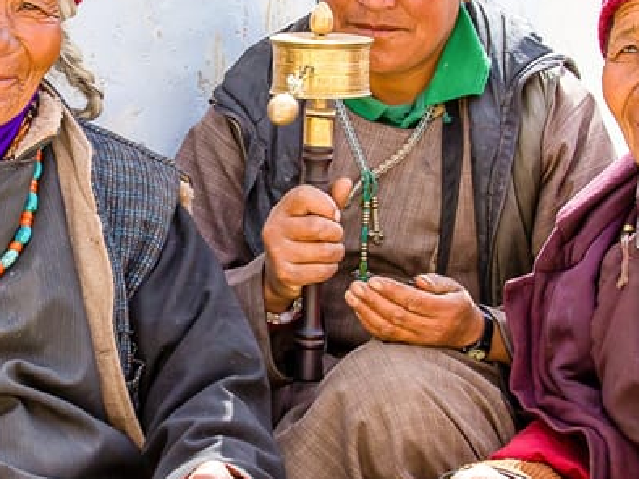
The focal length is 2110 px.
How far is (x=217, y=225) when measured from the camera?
171 inches

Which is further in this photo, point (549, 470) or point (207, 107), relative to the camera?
point (207, 107)

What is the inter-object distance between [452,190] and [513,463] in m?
0.74

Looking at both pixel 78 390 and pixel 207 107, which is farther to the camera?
pixel 207 107

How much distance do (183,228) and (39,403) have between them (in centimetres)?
48

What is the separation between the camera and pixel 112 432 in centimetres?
371

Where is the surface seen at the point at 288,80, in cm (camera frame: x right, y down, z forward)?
(-6, -30, 398)

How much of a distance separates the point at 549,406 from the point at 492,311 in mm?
347

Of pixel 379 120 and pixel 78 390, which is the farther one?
pixel 379 120

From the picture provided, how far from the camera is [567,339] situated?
394 cm

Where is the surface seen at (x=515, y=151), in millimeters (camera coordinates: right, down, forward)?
(402, -181, 4353)

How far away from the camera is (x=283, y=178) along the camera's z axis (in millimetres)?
4361

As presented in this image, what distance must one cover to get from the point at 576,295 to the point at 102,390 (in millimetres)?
894

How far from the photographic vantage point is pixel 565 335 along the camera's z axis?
3.94m

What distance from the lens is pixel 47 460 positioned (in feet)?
11.9

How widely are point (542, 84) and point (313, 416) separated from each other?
92cm

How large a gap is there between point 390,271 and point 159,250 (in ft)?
2.27

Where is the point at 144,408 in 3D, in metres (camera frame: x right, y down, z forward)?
(-0.32, 0.31, 3.83)

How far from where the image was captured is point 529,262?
4.41 meters

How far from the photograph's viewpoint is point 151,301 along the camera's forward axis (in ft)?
12.6

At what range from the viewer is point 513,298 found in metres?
4.07
